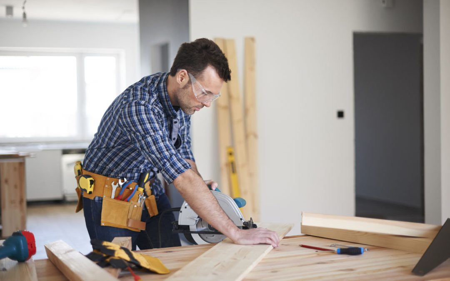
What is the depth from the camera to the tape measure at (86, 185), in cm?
210.0
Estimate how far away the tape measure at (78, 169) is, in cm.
224.8
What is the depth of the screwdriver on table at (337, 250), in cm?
161.6
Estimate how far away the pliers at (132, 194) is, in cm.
208.6
